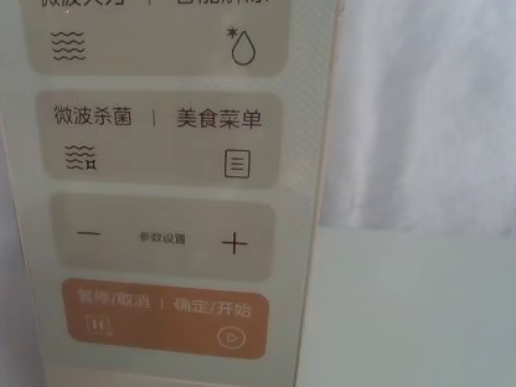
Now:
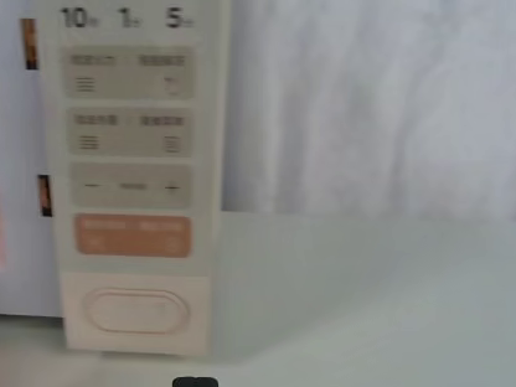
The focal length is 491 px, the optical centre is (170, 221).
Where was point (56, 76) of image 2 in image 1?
[14, 28]
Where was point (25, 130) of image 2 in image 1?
out of view
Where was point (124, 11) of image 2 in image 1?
out of view
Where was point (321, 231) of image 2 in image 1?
[437, 260]
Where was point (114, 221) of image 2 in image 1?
[131, 294]
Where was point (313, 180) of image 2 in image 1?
[416, 183]
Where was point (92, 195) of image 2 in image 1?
[90, 250]
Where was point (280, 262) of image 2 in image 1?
[384, 310]
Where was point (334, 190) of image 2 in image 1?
[444, 197]
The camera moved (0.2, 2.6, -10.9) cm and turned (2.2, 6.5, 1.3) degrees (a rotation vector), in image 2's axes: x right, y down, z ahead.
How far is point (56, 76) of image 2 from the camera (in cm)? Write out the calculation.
In image 1: (14, 28)
Lens distortion: small
Corrected for the turn = (14, 28) rotated by (-2.2, -6.5, -1.3) degrees = (-51, 46)
Shift in x = -51 − 56 = -107 px
Pixels from centre = -51 − 170 = -221 px
Depth = (focal length × move right − pixels from centre × move ahead) ÷ shift = (491 × 0.2 − (-221) × (-10.9)) ÷ (-107) = (98.2 − 2408.9) ÷ (-107) = -2310.7 ÷ (-107) = 21.6 cm
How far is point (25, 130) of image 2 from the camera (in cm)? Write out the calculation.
In image 1: out of view, so can't triangulate
Depth ≈ 22.9 cm
